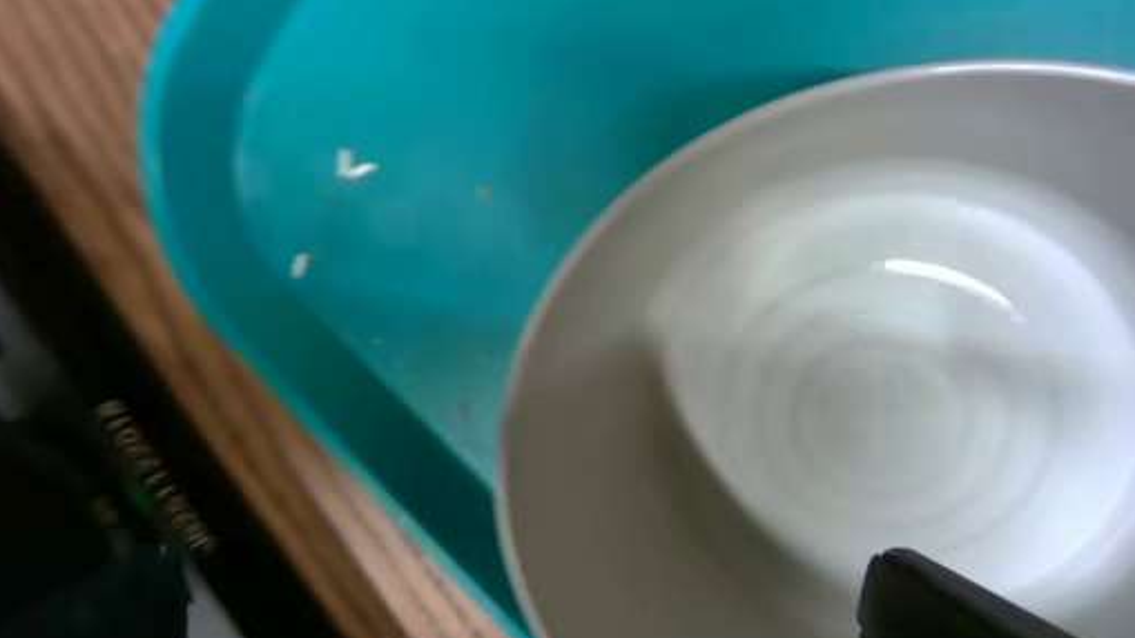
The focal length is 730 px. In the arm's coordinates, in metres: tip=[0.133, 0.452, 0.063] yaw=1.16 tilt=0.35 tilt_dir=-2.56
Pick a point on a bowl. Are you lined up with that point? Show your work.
Bowl: pixel (877, 346)
Spot straight below the gripper: (582, 472)
Gap right in the image ~ 0.050 m
Gap up in the image ~ 0.020 m
Image right, in the arm's axes = (cos(yaw), sin(yaw)) = (cos(1.16), sin(1.16)) = (0.399, 0.917)
Image up, in the arm's axes = (-sin(yaw), cos(yaw)) = (-0.917, 0.399)
Move = gap right * image right + gap up * image up = 0.050 * (0.399, 0.917) + 0.020 * (-0.917, 0.399) = (0.002, 0.054) m
New position = tip + move = (0.133, 0.452) + (0.002, 0.054) = (0.135, 0.506) m
Length of the move = sqrt(0.002**2 + 0.054**2) = 0.054 m
Lined up (within 0.02 m)? 0.054 >= 0.02, so no
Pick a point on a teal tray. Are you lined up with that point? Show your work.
Teal tray: pixel (511, 54)
Spot straight below the gripper: (582, 472)
Gap right in the image ~ -0.023 m
Gap up in the image ~ 0.074 m
Image right, in the arm's axes = (cos(yaw), sin(yaw)) = (cos(1.16), sin(1.16)) = (0.399, 0.917)
Image up, in the arm's axes = (-sin(yaw), cos(yaw)) = (-0.917, 0.399)
Move = gap right * image right + gap up * image up = -0.023 * (0.399, 0.917) + 0.074 * (-0.917, 0.399) = (-0.077, 0.008) m
New position = tip + move = (0.133, 0.452) + (-0.077, 0.008) = (0.056, 0.460) m
Length of the move = sqrt((-0.077)**2 + 0.008**2) = 0.077 m
Lined up (within 0.02 m)? 0.077 >= 0.02, so no
